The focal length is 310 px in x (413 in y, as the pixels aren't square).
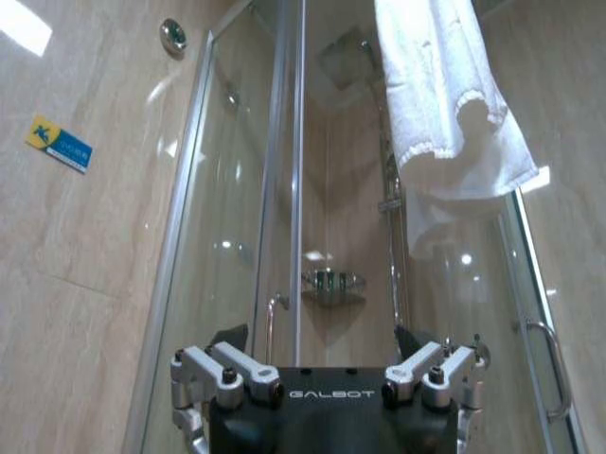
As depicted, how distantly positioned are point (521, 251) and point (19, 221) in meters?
1.140

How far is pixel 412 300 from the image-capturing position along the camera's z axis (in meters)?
1.297

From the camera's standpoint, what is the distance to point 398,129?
58.9cm

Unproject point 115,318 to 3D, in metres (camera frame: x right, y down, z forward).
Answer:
(-0.461, 0.159, 0.743)

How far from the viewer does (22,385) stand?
0.596 metres

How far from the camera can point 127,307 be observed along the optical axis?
76.9 centimetres

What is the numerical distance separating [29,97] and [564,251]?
1.581 m

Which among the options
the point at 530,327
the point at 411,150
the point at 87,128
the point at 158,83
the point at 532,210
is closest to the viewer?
the point at 411,150

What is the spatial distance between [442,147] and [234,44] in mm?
885

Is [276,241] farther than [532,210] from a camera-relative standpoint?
No

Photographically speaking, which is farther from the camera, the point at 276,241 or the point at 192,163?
the point at 192,163

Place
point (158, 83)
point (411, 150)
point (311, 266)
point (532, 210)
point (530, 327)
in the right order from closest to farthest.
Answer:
point (411, 150), point (530, 327), point (158, 83), point (532, 210), point (311, 266)

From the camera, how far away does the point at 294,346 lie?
1.869 ft

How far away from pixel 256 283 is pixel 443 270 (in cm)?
89.5

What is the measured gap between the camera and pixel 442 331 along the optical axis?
46.04 inches

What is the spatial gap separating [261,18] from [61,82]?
61.4 centimetres

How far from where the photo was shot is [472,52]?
578mm

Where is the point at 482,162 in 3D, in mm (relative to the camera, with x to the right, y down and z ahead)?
(334, -98, 577)

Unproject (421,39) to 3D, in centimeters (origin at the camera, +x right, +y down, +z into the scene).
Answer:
(25.0, -31.0, 65.8)

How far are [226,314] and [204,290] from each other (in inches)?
4.54

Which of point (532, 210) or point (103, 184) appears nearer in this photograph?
point (103, 184)

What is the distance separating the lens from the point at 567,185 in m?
1.090

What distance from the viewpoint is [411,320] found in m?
1.256
